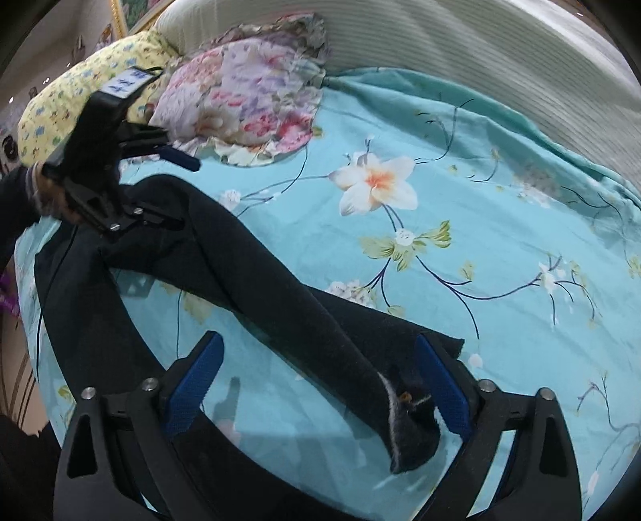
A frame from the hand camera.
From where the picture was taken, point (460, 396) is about 6.4 centimetres away.
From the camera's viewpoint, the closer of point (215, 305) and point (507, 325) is point (507, 325).
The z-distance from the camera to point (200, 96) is 31.5 centimetres.
